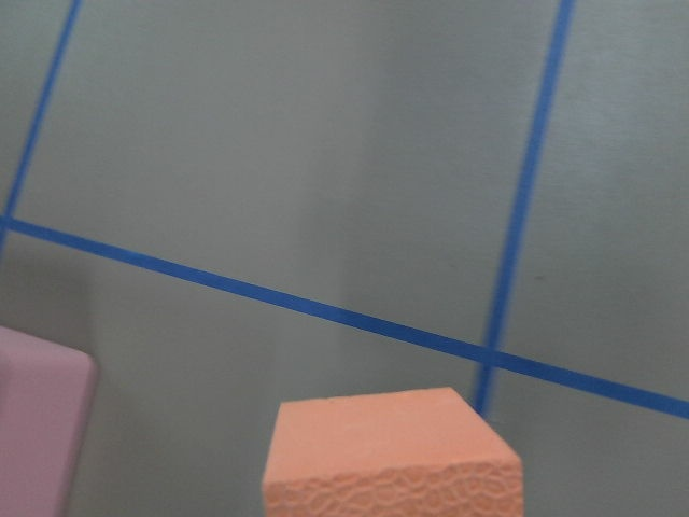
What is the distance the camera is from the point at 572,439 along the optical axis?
29.8cm

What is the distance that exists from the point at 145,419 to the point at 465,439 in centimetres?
29.6

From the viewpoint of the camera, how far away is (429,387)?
0.321 m

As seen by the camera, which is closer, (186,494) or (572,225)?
(572,225)

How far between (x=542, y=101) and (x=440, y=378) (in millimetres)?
197

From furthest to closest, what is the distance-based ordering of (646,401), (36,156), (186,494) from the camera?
(36,156) > (186,494) > (646,401)

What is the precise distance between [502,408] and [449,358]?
0.144 feet

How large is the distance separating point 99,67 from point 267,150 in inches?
6.88

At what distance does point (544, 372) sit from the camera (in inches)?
12.12

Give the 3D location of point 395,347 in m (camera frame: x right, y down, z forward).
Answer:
(0.034, 0.060, 0.329)

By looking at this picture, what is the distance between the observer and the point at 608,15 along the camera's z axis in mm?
336

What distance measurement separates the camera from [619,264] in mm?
309

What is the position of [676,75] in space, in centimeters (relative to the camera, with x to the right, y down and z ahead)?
(21.5, -11.7, 32.0)

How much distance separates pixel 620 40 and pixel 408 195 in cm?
17.4

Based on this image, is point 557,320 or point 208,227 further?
point 208,227

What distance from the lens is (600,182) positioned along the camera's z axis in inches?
12.56

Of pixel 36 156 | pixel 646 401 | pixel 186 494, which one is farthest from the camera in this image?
pixel 36 156

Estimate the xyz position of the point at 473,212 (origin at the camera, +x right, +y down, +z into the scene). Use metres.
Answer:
(0.086, -0.029, 0.333)

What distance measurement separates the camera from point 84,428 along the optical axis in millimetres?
366

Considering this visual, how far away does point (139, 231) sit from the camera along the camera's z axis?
15.10 inches

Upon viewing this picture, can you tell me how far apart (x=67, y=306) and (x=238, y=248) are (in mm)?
147

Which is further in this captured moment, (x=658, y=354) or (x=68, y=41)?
(x=68, y=41)

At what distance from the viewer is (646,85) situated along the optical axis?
1.059 feet
